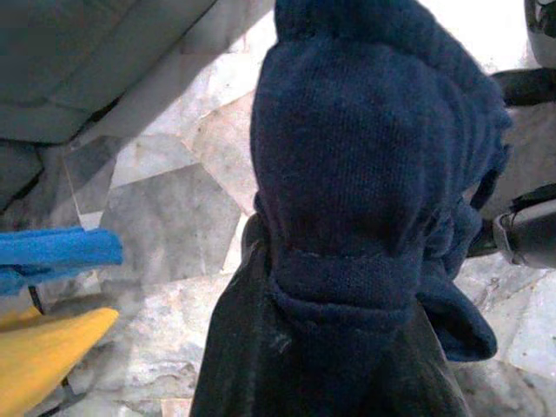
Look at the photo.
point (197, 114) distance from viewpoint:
92.9 centimetres
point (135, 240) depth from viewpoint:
97.6 centimetres
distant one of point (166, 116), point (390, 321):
point (166, 116)
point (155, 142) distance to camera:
97.3 centimetres
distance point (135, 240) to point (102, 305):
21.8 centimetres
